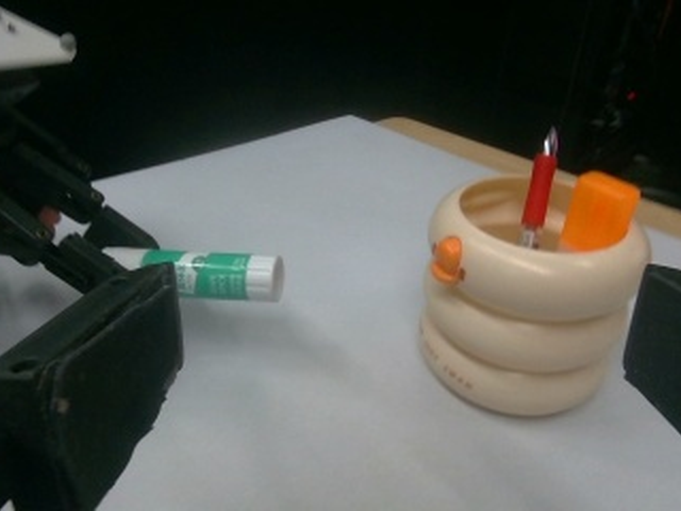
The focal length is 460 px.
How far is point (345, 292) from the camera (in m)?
0.327
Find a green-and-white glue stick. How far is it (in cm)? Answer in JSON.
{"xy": [218, 275], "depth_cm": 23.4}
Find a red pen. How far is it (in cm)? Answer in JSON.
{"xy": [545, 160], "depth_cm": 24.3}
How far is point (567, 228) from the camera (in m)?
0.222
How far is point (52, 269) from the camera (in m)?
0.224
